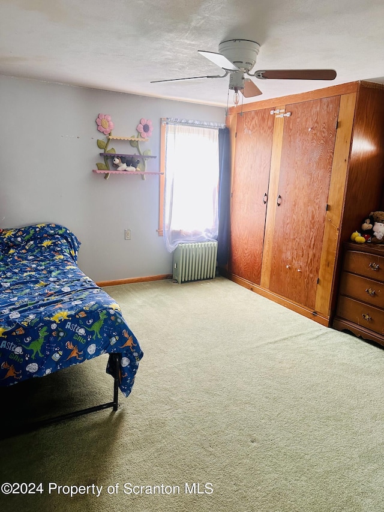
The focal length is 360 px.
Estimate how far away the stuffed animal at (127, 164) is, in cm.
408.2
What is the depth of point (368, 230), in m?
3.340
